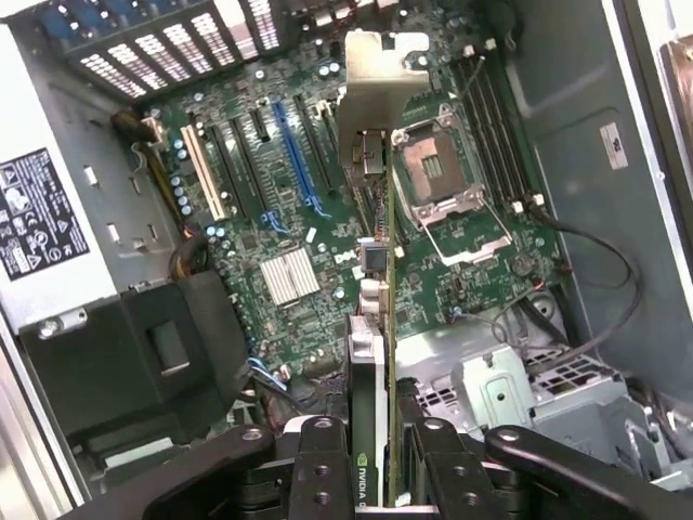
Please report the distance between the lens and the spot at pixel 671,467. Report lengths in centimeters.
About 28.0 cm
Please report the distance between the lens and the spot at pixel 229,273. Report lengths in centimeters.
About 39.5 cm
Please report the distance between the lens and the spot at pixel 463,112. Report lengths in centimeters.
About 38.9 cm
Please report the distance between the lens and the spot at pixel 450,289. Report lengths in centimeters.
About 40.3 cm
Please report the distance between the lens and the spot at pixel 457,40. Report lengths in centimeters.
About 38.3 cm
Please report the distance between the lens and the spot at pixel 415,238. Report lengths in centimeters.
About 39.8 cm
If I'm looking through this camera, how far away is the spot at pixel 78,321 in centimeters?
About 25.1 cm
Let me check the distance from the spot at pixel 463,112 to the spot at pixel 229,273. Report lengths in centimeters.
About 26.2 cm
